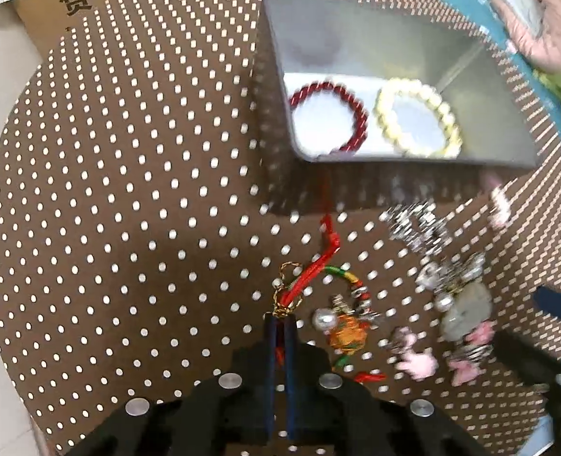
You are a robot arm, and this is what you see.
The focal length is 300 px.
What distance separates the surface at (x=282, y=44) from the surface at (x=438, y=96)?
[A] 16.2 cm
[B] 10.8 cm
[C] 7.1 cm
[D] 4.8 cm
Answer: B
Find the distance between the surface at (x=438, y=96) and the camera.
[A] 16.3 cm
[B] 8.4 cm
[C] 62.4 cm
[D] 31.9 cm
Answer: A
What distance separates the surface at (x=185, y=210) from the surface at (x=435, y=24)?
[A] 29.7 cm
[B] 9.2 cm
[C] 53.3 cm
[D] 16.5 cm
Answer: D
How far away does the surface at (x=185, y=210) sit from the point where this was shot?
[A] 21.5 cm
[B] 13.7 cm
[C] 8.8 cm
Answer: B
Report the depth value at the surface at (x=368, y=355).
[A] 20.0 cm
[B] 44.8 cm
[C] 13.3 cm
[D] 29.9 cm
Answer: C
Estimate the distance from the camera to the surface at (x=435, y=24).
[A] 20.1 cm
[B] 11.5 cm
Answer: B
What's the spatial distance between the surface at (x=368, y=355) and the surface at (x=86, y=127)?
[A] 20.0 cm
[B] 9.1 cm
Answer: A
